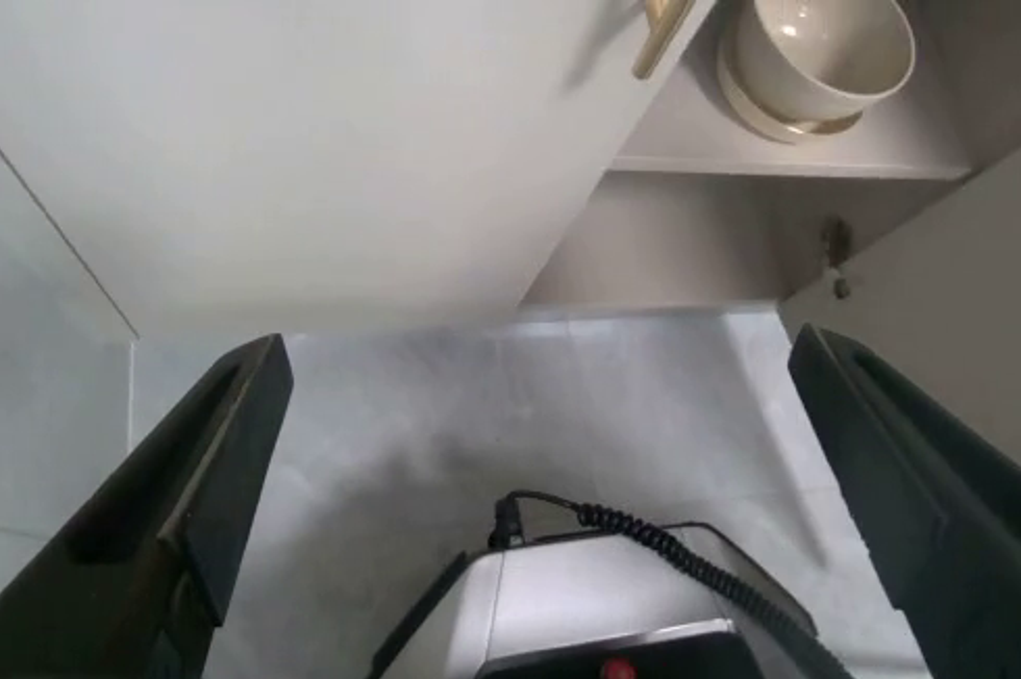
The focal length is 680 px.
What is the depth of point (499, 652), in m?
0.571
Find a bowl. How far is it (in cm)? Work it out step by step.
Location: (826, 51)
Opposite edges: (736, 60), (913, 60)
Span in pixels = 913 − 736 = 177 px
Actual span ≈ 14.3 cm
Depth = focal length × actual span ÷ span in pixels = 680 × 14.3 ÷ 177 = 54.9 cm
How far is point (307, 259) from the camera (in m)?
0.580
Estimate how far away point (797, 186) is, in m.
0.875
